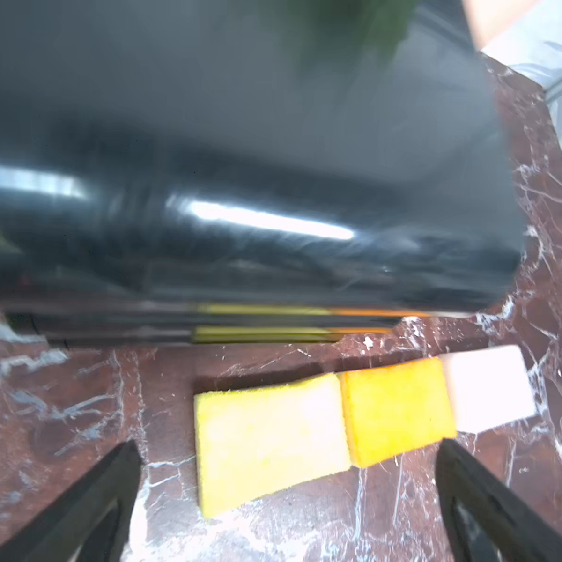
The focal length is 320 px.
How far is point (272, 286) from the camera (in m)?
0.093
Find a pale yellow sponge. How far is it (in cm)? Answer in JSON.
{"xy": [269, 432], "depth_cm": 22.9}
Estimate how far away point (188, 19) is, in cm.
8.3
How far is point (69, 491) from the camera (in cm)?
7.4
